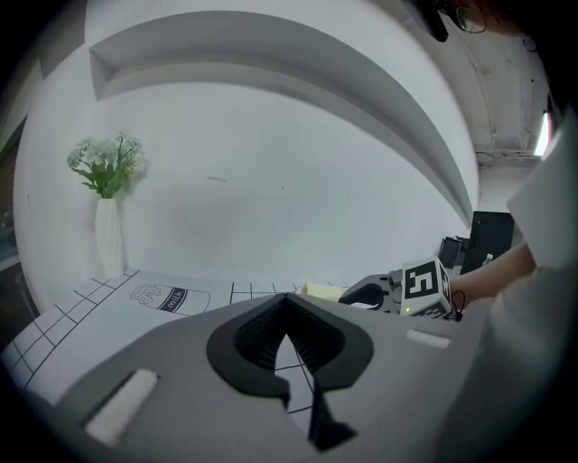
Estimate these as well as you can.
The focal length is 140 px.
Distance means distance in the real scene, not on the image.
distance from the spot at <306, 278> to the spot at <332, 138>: 47 cm
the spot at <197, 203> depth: 31 cm
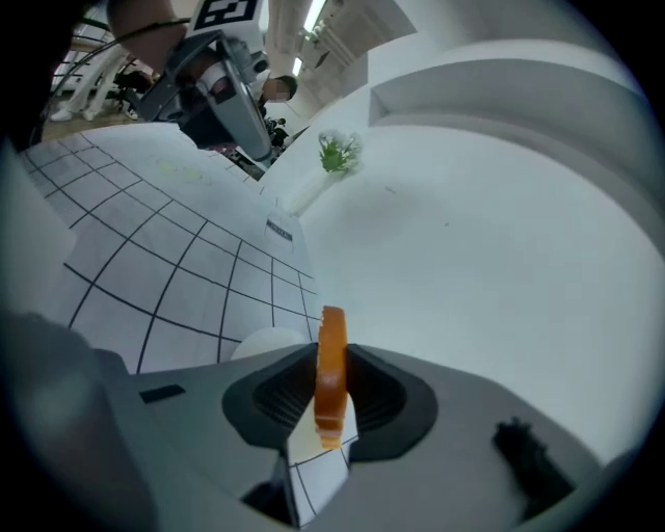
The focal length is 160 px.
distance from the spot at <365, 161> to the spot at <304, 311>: 53 cm
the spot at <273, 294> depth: 25 cm
